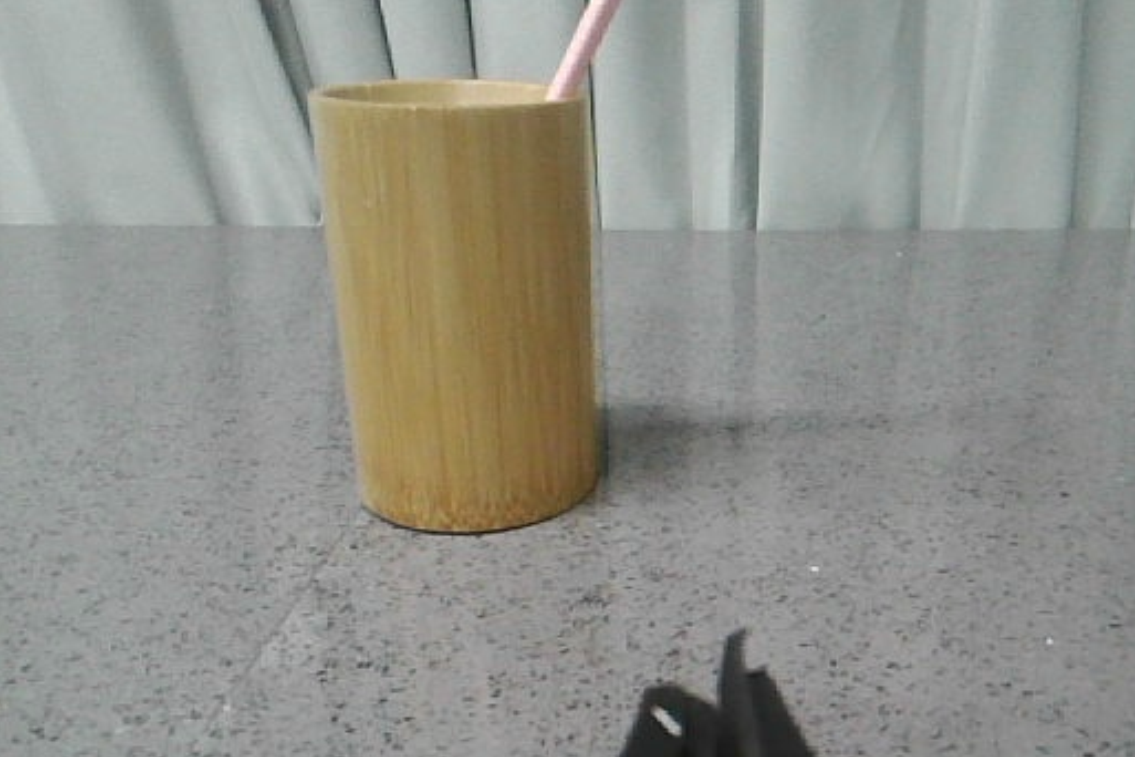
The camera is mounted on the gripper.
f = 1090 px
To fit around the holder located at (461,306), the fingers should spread 7.6 centimetres.
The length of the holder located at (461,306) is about 14.9 centimetres.
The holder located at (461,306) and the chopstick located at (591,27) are 9.2 centimetres apart.
